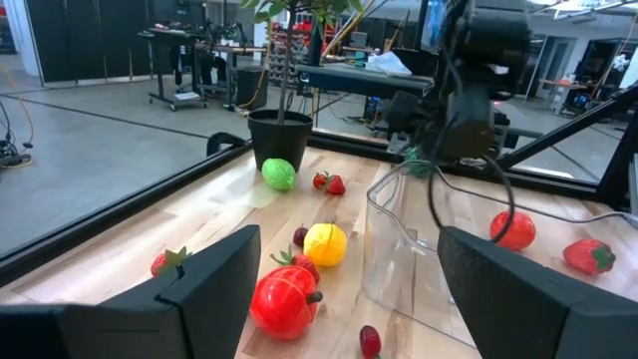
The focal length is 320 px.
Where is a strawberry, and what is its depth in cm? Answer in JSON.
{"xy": [588, 254], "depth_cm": 41.0}
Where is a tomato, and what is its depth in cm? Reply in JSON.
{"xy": [286, 297], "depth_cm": 25.9}
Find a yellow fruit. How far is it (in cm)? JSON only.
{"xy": [324, 240], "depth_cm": 36.0}
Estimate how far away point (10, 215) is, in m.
1.767
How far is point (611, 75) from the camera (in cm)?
416.0
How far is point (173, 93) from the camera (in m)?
4.331
